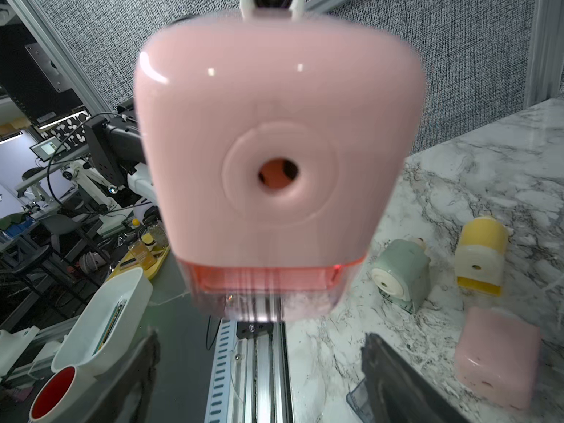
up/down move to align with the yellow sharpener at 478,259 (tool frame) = 3.8 in down
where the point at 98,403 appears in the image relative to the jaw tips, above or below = below
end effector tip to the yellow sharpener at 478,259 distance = 13.4 in
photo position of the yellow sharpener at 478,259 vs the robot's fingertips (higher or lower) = higher
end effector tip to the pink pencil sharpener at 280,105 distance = 3.5 in
